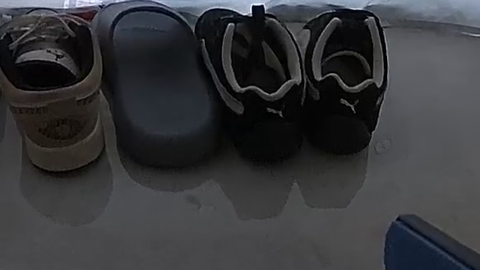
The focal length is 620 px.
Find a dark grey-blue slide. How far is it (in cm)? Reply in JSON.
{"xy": [164, 102], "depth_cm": 57.8}
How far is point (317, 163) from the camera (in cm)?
55.0
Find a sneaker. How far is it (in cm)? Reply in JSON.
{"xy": [251, 53], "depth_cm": 56.6}
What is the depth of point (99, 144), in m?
0.55
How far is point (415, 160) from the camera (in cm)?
55.0
